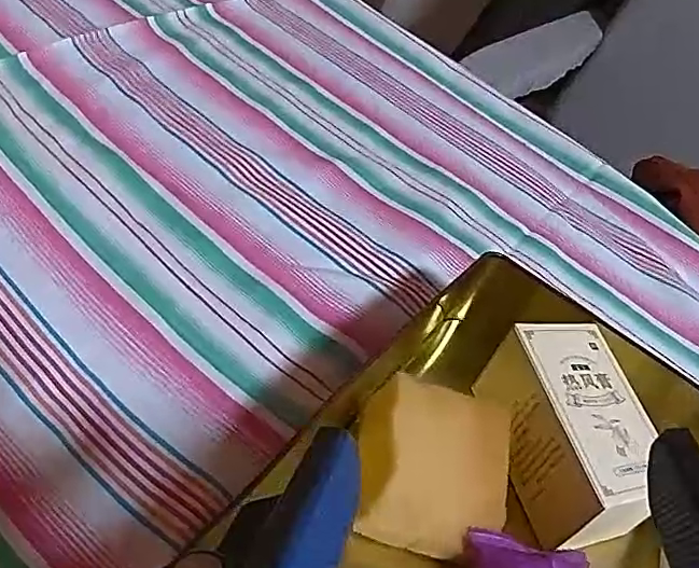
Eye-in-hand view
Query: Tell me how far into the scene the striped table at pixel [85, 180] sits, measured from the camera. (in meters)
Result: Looking through the camera, the striped table at pixel [85, 180] is about 0.345 m away.
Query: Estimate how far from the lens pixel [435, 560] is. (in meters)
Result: Pixel [435, 560] has a depth from the camera of 0.249 m.
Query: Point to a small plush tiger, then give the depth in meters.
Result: This photo doesn't show any small plush tiger.
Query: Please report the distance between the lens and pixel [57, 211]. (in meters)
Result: In camera coordinates, pixel [57, 211] has a depth of 0.323 m.
